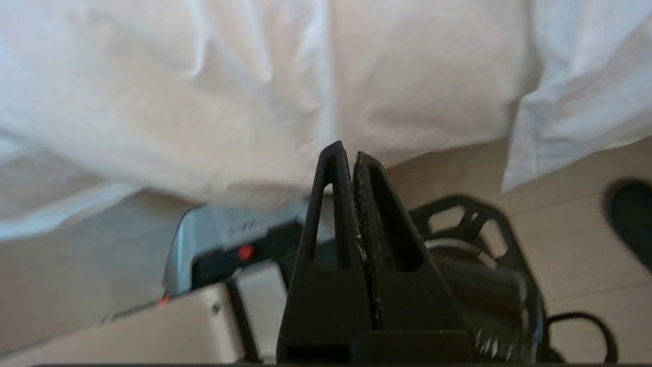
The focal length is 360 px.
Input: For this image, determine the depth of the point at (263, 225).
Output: It's about 737mm away.
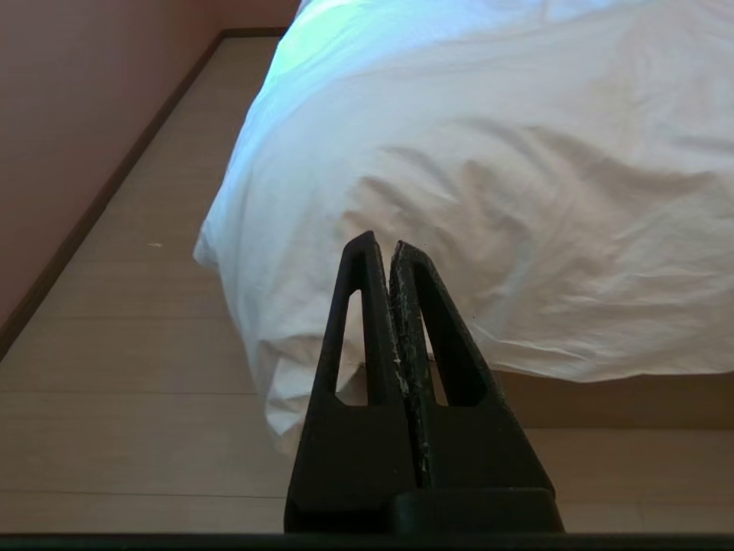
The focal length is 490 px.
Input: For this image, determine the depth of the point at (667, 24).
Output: It's about 536mm away.
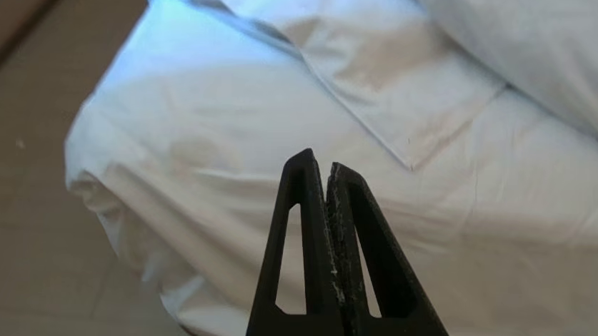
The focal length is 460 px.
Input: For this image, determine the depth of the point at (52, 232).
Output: It's about 1020mm away.
